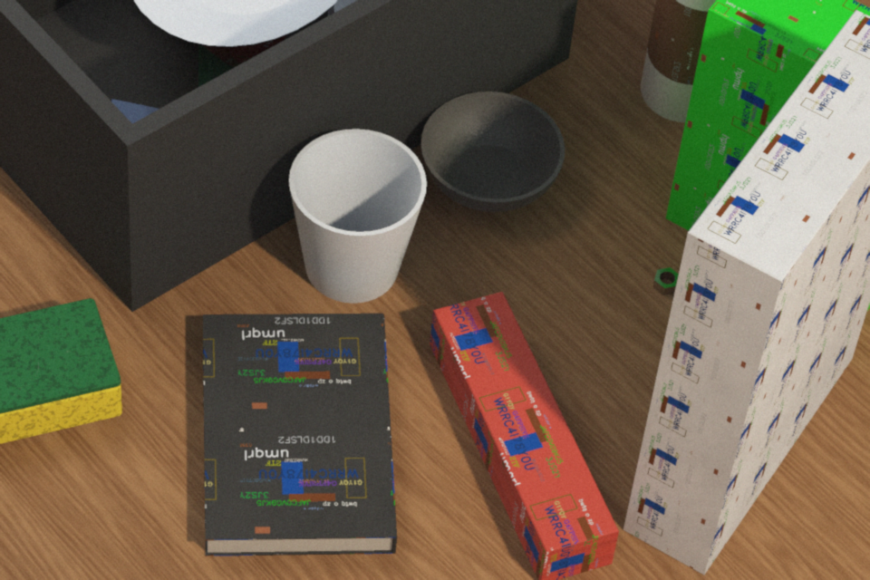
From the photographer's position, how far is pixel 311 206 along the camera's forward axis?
6.349 feet

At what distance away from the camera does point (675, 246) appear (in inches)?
78.22

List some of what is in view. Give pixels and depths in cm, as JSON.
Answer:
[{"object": "bowl", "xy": [492, 150], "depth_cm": 202.2}, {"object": "cup", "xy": [355, 200], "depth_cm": 195.4}]

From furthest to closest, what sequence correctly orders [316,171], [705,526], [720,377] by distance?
[316,171]
[705,526]
[720,377]

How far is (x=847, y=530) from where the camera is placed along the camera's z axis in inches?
73.11

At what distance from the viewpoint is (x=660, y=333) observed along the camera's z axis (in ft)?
6.369

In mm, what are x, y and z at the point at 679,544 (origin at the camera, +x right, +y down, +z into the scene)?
(152, 158, 1821)

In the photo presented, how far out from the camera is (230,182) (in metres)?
1.896

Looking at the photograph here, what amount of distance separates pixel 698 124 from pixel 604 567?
0.989ft

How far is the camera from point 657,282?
195.6 centimetres

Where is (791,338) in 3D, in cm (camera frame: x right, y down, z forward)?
(20.7, 2.8, 170.0)

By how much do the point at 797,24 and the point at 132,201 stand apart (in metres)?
0.430

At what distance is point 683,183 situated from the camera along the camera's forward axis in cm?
196.3

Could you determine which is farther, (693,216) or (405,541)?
(693,216)

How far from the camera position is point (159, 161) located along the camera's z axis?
1824 mm

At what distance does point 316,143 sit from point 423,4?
114 mm

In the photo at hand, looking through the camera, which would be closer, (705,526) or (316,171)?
(705,526)

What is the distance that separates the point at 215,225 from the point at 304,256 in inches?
2.45
